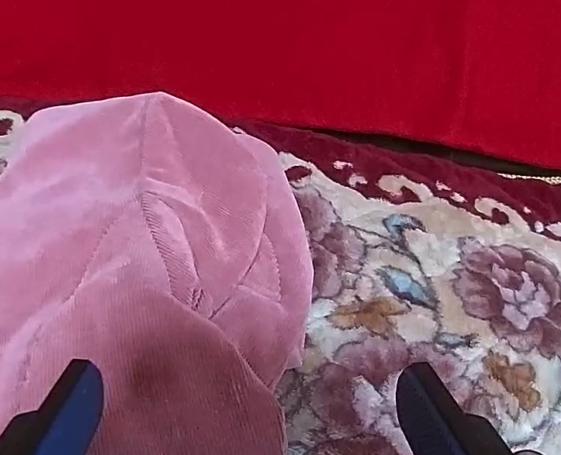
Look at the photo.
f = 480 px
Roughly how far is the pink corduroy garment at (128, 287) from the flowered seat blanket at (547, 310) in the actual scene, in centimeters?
Roughly 34.9 cm.

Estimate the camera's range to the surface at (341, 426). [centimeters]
About 26.9 cm.

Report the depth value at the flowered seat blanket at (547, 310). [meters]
Roughly 0.365 m.

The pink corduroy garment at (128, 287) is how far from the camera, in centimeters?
It's about 18.8 cm away.

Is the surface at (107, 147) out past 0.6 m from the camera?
No.

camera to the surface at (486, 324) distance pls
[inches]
It's roughly 13.5 in from the lens.

